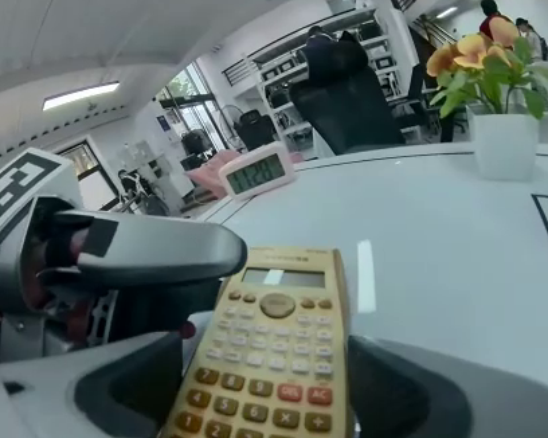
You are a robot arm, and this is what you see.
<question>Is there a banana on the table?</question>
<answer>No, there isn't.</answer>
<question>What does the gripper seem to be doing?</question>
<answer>It seems to be gripping or handling a calculator at a white table.</answer>
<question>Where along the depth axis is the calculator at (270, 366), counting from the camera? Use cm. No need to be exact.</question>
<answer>Approx. 7 centimetres</answer>
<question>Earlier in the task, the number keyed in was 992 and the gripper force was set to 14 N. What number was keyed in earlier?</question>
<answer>992</answer>
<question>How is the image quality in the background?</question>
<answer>The background is soft and lacks fine detail, with bright light coming through the windows.</answer>
